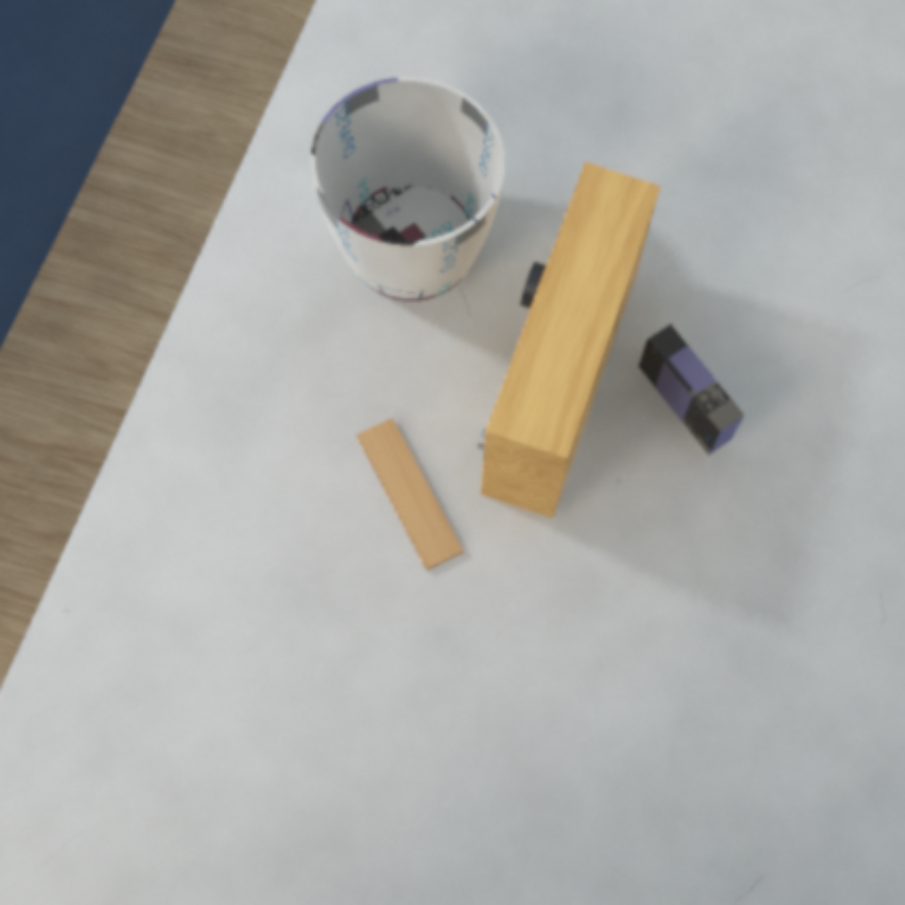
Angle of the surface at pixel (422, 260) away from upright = 5°
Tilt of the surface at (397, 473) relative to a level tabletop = 0°
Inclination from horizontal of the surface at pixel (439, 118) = 84°
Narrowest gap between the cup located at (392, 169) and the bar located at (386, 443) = 2.4 inches
